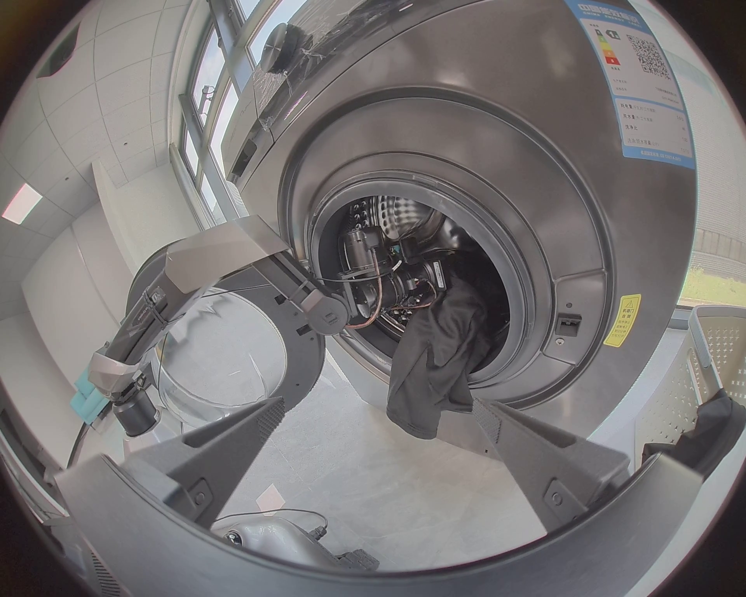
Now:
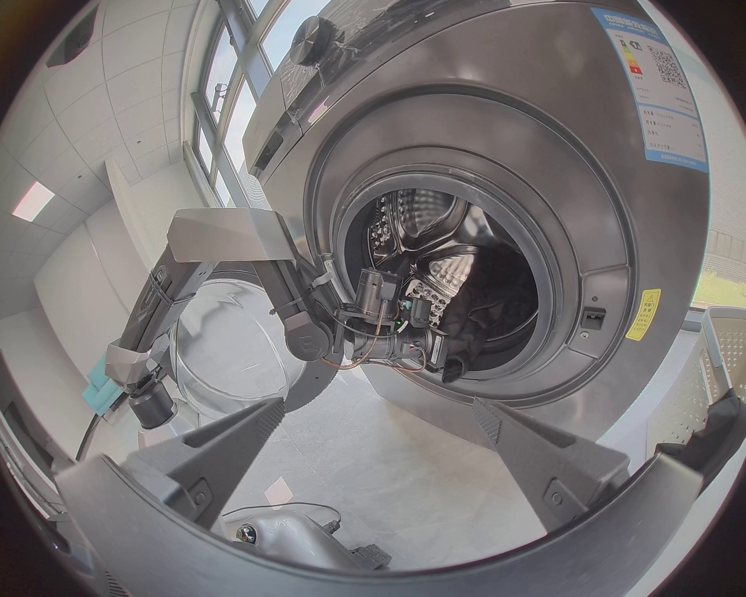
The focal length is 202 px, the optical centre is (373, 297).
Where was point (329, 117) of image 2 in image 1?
[298, 124]
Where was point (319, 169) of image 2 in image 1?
[290, 176]
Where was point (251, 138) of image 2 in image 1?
[228, 145]
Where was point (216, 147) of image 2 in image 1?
[202, 150]
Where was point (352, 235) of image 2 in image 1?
[326, 243]
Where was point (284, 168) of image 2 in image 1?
[258, 175]
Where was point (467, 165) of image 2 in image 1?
[431, 171]
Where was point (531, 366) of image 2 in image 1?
[507, 372]
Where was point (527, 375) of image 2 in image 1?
[504, 381]
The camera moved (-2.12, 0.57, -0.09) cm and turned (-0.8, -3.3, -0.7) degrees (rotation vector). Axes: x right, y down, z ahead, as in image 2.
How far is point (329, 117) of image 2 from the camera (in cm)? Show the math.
Same point in image 1: (298, 124)
Lens distortion: too large to triangulate
Depth ≈ 17.0 cm
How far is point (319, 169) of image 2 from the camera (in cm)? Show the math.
Same point in image 1: (290, 176)
Lens distortion: too large to triangulate
Depth ≈ 23.3 cm
